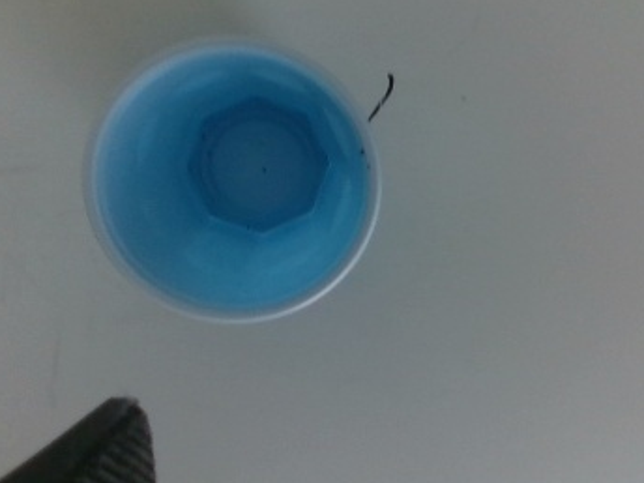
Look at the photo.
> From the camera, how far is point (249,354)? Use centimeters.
30.3
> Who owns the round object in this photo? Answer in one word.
Unknown
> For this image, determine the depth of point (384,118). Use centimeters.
29.2
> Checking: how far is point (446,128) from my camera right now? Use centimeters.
29.3
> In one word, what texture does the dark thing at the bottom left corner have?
Ridged
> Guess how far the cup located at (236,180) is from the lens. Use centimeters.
29.3
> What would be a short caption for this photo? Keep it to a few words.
Blue cup seen from above
